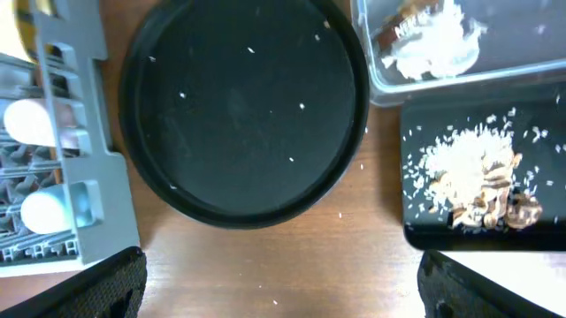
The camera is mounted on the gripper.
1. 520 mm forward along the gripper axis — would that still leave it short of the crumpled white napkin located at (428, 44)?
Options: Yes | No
No
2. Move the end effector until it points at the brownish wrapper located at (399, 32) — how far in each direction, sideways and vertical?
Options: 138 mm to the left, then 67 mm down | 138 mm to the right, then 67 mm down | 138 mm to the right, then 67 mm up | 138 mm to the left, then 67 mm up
138 mm to the right, then 67 mm up
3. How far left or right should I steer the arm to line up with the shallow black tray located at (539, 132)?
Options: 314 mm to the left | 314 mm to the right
314 mm to the right
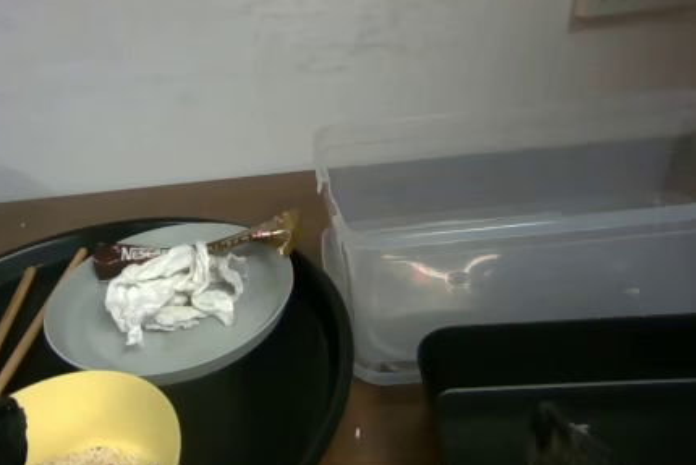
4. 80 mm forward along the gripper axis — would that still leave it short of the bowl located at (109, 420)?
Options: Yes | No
Yes
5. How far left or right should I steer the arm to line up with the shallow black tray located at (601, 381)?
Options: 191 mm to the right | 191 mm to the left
191 mm to the right
